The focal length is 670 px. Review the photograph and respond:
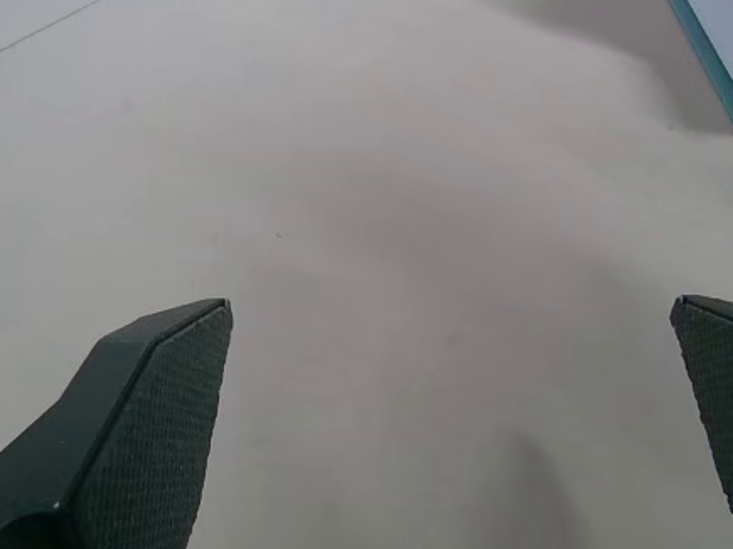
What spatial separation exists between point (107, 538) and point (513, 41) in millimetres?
199

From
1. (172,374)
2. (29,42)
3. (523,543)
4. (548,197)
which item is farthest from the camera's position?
(29,42)

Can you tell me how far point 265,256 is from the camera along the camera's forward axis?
0.165 m

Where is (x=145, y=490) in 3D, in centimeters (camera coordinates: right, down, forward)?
(-2.3, 2.3, 7.0)

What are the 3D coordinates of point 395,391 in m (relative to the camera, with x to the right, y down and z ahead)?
(0.006, 0.024, 0.137)

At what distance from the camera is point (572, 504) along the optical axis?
0.118 m

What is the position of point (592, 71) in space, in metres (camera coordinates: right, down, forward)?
(0.071, -0.064, 0.206)

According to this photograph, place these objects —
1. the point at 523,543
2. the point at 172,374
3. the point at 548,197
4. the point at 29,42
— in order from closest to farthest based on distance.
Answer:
the point at 172,374, the point at 523,543, the point at 548,197, the point at 29,42

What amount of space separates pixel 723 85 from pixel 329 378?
14.5cm

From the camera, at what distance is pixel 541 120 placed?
19.2 centimetres

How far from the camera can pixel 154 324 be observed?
85 mm

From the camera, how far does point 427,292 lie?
0.504 ft

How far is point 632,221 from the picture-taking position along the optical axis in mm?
165

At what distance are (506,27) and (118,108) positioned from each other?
0.425 ft

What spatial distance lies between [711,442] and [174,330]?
0.074m

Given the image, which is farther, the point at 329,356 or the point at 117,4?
the point at 117,4

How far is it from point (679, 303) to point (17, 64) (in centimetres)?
23.0

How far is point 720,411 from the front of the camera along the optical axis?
0.087 m

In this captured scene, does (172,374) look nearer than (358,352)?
Yes

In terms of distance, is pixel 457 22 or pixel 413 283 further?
pixel 457 22

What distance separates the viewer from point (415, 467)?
0.126 meters

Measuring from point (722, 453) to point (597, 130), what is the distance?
0.123 meters

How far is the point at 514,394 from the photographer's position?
0.438 feet
